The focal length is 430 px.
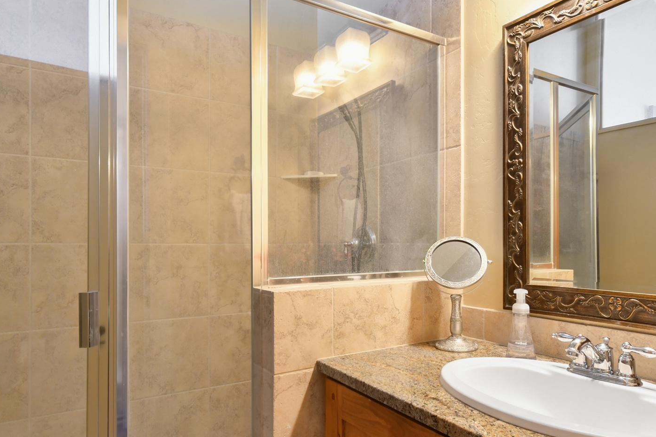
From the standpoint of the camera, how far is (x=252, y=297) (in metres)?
1.21

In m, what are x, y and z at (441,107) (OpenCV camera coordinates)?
(0.43, -0.41, 1.58)

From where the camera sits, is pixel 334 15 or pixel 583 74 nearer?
pixel 583 74

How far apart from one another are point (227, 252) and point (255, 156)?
11.0 inches

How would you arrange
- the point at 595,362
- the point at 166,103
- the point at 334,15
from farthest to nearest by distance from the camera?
the point at 334,15
the point at 166,103
the point at 595,362

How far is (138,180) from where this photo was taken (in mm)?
1089

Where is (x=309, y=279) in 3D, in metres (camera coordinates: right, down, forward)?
(-0.05, 0.19, 1.28)

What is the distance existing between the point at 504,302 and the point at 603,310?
1.01ft

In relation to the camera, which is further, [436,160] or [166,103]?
[436,160]

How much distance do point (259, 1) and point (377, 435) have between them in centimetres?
120

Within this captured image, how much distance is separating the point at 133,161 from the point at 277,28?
566mm

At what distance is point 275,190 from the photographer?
1249mm

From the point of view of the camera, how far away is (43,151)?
106 centimetres

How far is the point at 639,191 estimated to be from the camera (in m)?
0.99

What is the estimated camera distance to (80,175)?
1.07 metres

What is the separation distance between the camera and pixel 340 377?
107cm

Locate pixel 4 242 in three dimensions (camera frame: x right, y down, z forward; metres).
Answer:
(-0.76, 0.06, 1.05)

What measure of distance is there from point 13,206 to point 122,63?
1.39ft

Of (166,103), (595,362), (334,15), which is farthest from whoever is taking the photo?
(334,15)

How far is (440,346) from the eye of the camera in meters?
1.28

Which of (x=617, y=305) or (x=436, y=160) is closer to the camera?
(x=617, y=305)

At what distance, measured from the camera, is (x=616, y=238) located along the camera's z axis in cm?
103

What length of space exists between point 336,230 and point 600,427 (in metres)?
0.84
